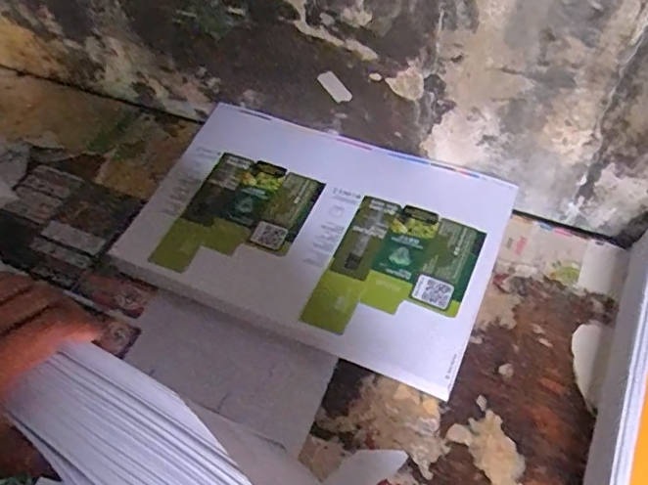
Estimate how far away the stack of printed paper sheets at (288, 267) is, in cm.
60.8
